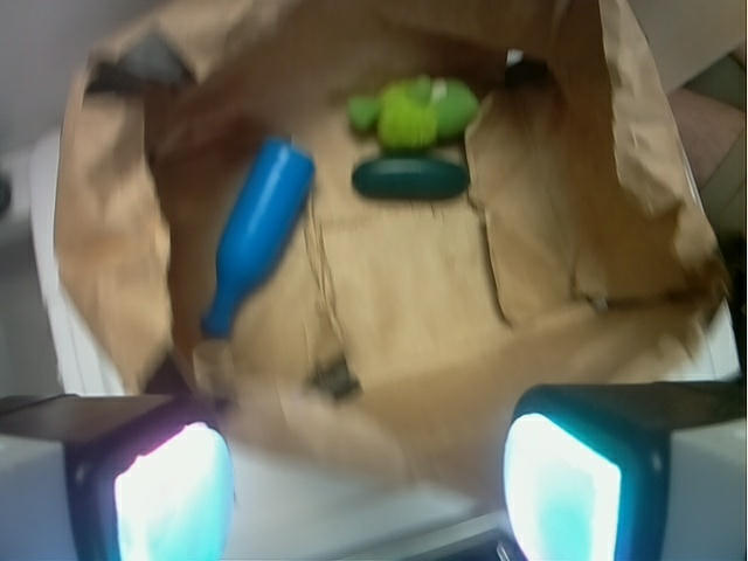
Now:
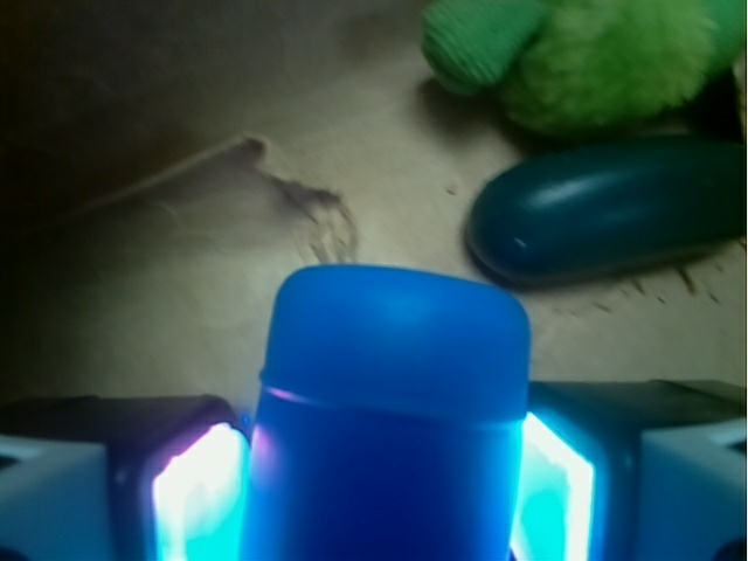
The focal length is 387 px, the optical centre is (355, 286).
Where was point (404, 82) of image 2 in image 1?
[347, 117]
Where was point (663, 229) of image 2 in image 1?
[413, 186]
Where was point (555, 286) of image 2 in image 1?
[381, 201]
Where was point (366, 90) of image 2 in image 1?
[332, 118]
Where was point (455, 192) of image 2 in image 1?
[355, 161]
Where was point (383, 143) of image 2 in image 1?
[334, 139]
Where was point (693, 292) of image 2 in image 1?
[437, 216]
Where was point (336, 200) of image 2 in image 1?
[312, 156]
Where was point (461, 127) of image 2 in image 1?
[364, 138]
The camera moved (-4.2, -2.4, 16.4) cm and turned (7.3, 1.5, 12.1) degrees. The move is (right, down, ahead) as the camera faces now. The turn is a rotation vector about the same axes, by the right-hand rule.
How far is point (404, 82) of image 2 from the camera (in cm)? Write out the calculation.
Same point in image 1: (347, 117)
Lens distortion: small
Corrected for the turn = (347, 117) rotated by (-7.3, -1.5, -12.1) degrees = (309, 178)
Shift in y = 178 − 82 = 96 px
Pixels from centre = 178 − 286 = -108 px
Depth = (focal length × move down − pixels from centre × move ahead) / shift = (387 × (-2.4) − (-108) × 16.4) / 96 = (-928.8 − (-1771.2)) / 96 = 842.4 / 96 = 8.8 cm
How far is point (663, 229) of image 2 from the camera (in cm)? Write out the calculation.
Same point in image 1: (413, 186)
Lens distortion: too large to triangulate
Estimated depth ≈ 7.1 cm
